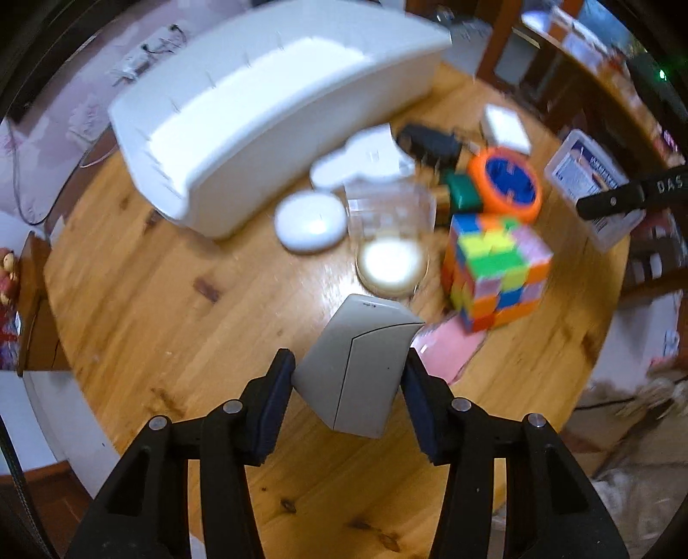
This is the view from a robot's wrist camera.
how far the point at (292,308) from the point at (532,122)
I need it in centimetres.
Answer: Just about 36.9 centimeters.
Point to a pale round compact, then give the depth in centimetres.
Answer: (392,267), 18.0 centimeters
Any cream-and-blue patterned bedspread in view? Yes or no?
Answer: No.
How distant is the point at (296,97) from the pink flat case at (449,348)? I need it in centimetres.
Answer: Straight line: 20.3 centimeters.
Compute the depth of the point at (149,289) in camera coordinates. I need it in centimetres.
Answer: Close to 19.0 centimeters.
